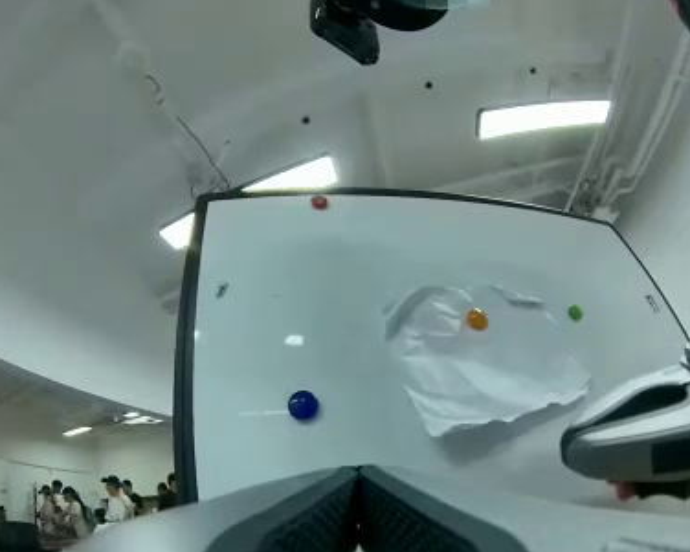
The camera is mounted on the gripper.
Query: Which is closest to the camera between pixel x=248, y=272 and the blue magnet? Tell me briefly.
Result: For pixel x=248, y=272 versus the blue magnet, closer to the camera is the blue magnet.
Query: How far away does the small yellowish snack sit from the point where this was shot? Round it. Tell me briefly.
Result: I can't see the small yellowish snack here.
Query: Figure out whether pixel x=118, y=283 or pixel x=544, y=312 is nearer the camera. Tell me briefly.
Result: In the depth comparison of pixel x=544, y=312 and pixel x=118, y=283, the closer one is pixel x=544, y=312.
